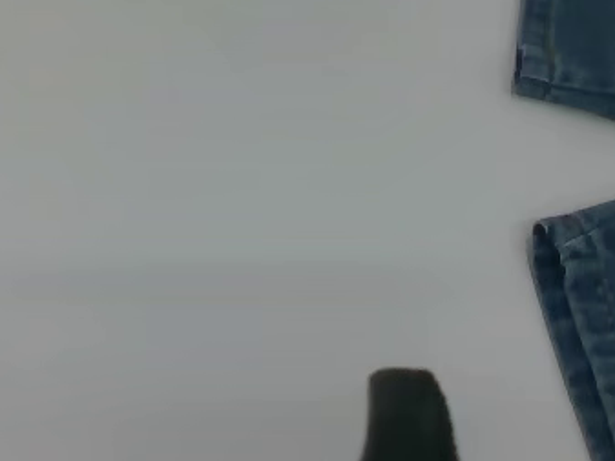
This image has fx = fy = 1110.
Question: How far from the camera would you say the surface at (x=568, y=356) is?
Answer: Roughly 467 millimeters

Question: I wonder if the surface at (x=170, y=297) is further away from the camera than the surface at (x=426, y=46).
Answer: No

Question: Give me the range from the camera to the surface at (x=444, y=310).
Answer: Roughly 485 millimeters

Question: In this picture, how far from the camera is the surface at (x=457, y=132)?
Answer: Roughly 542 millimeters

Question: Which sits in front relative to the camera, the surface at (x=125, y=429) or the surface at (x=333, y=59)?
Answer: The surface at (x=125, y=429)

